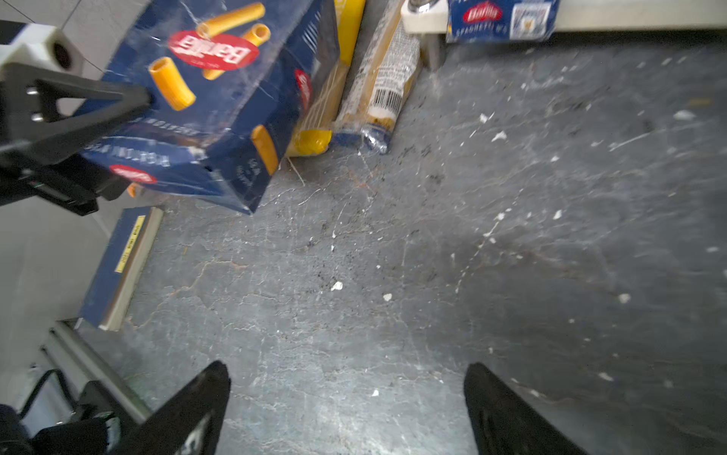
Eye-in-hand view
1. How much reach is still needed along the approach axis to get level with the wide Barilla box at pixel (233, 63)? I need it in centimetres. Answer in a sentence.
The fingertips would draw even with the wide Barilla box at pixel (233, 63) after a forward move of 17.0 centimetres.
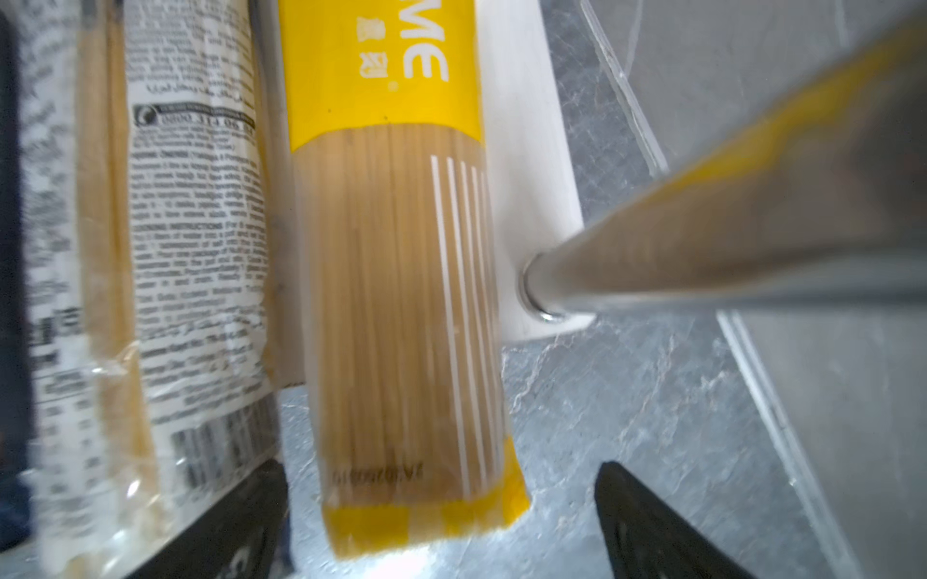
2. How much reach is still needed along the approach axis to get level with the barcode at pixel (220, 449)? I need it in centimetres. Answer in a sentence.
The fingertips would draw even with the barcode at pixel (220, 449) after a forward move of 0.7 centimetres.
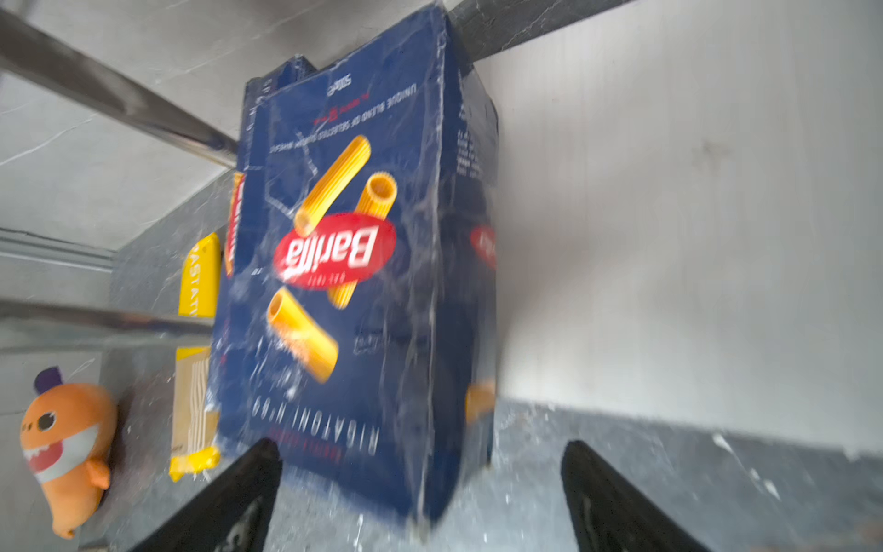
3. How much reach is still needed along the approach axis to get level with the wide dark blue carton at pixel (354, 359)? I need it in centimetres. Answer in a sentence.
The fingertips would draw even with the wide dark blue carton at pixel (354, 359) after a forward move of 4.7 centimetres.
